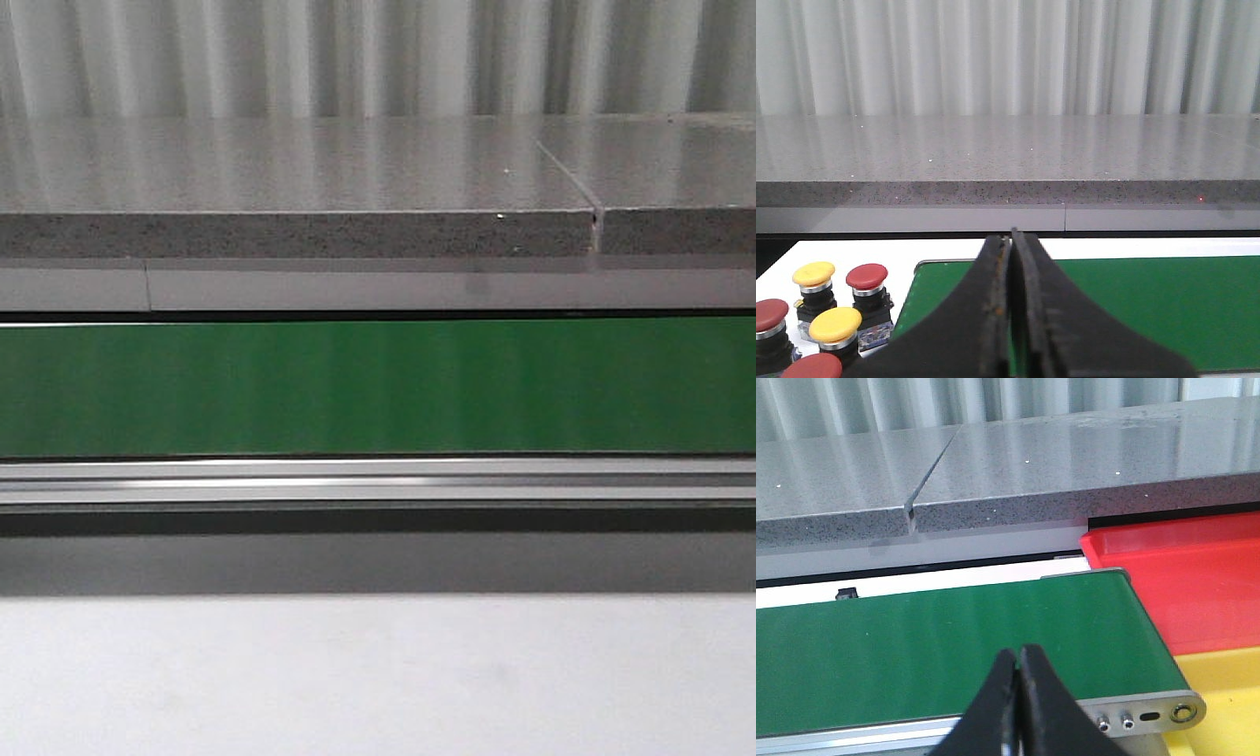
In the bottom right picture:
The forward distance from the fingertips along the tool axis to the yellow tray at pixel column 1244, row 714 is 16.1 cm.
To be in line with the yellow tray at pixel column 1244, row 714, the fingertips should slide 16.3 cm right.
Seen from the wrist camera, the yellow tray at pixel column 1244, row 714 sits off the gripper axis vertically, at 14.3 cm down.
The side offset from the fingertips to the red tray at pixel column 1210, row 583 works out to 21.0 cm right.
